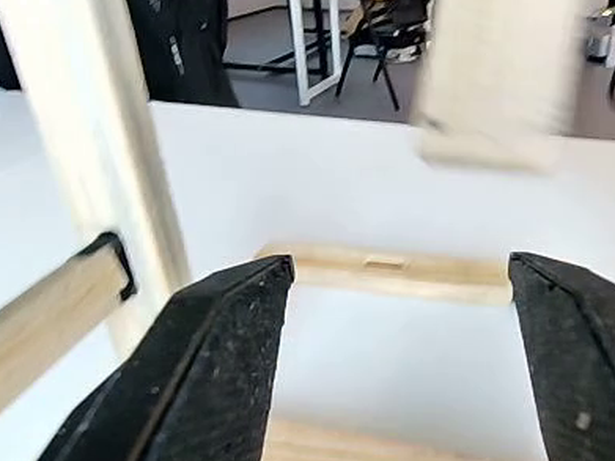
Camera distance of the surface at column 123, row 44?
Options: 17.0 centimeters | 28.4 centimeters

17.0 centimeters

